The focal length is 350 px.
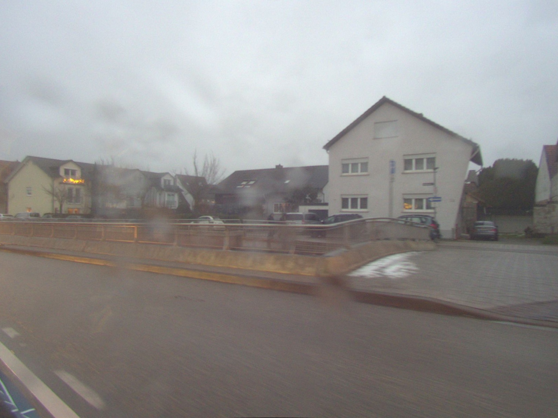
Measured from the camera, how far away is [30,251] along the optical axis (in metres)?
13.3

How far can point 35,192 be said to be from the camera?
160ft

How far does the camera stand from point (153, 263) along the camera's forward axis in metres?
9.54

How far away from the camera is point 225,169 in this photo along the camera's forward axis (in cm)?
2390

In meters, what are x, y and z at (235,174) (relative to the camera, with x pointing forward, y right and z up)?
(52.26, -6.46, 5.05)

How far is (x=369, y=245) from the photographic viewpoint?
868cm

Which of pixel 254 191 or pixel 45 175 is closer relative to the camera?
pixel 254 191

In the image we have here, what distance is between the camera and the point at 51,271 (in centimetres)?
896

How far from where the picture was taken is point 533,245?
19.1 metres

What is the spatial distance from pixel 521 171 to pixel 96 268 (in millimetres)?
51608

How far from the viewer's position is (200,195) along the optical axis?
973 inches

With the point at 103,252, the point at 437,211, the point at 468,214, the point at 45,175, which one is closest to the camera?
the point at 103,252

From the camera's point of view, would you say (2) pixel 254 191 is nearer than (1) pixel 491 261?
No

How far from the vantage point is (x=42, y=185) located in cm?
4835

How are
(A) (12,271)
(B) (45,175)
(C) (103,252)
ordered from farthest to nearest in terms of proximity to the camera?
(B) (45,175)
(C) (103,252)
(A) (12,271)

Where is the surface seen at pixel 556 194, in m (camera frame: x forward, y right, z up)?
(34.80, 27.51, 1.44)

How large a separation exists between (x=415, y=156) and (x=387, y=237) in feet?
54.9

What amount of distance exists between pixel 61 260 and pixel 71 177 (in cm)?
4392

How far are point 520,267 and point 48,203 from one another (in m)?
54.8

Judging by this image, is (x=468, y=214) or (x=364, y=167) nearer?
(x=364, y=167)

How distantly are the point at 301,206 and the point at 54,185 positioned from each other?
3592 cm

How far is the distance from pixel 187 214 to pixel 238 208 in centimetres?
748

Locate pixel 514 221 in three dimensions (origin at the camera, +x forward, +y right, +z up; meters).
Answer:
(41.52, 27.87, -1.47)
